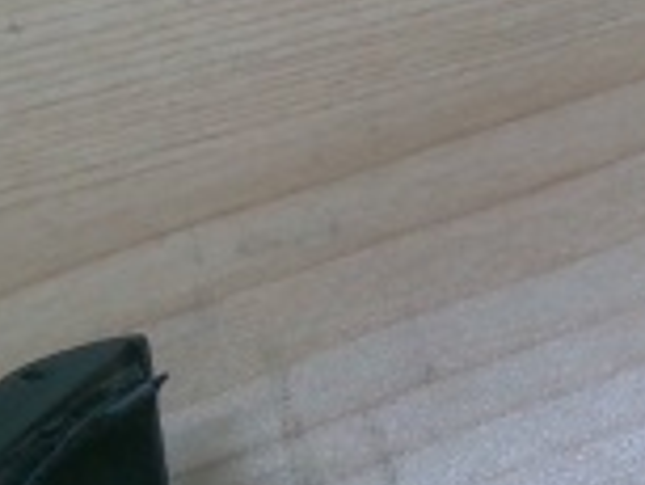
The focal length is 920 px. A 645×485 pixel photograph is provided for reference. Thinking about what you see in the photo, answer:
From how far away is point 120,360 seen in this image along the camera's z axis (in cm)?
8.3

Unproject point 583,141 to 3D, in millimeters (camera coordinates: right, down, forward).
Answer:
(34, -13, 117)

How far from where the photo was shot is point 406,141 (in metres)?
0.122

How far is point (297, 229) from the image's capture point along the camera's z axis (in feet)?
0.387

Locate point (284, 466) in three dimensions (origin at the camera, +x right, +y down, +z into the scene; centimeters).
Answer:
(-0.4, 2.5, 10.3)

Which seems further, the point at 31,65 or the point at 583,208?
the point at 31,65

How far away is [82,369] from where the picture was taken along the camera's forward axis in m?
0.081

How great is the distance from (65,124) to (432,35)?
51 mm

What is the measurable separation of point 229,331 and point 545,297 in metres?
0.038

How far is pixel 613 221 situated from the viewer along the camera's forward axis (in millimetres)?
110

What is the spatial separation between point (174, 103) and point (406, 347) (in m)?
0.049

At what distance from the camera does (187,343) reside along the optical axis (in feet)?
0.370

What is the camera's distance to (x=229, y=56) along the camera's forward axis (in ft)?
0.441

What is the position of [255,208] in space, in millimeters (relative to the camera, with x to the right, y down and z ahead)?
(-8, -4, 121)

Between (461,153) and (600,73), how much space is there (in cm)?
2.3

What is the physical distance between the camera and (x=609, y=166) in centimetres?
11.4

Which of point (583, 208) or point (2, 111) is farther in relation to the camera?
point (2, 111)

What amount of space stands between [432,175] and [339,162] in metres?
0.012

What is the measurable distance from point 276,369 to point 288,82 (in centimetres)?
4.2

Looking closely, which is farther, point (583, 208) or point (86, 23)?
point (86, 23)

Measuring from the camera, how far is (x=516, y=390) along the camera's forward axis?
0.102m
